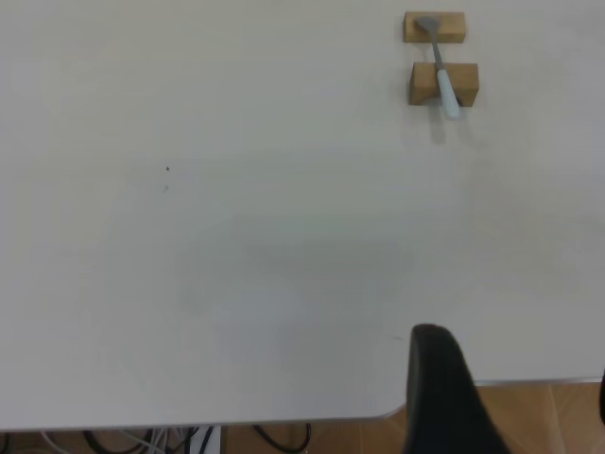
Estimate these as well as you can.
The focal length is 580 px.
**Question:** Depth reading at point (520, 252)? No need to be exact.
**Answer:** roughly 51 centimeters

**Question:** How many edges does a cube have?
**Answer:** 12 edges

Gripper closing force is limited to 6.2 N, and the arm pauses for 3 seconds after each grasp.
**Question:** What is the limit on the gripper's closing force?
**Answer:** 6.2 N

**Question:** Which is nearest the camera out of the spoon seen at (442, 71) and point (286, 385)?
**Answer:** point (286, 385)

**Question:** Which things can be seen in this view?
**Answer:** A white table, two wooden blocks, a small utensil, a dark gripper part, cables and a brown floor.

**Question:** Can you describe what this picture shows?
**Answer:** A utensil with a pale handle rests across two wooden blocks on a white tabletop, with a dark gripper part and some cables at the bottom of the view.

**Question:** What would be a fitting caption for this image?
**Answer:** Utensil resting on two wooden blocks

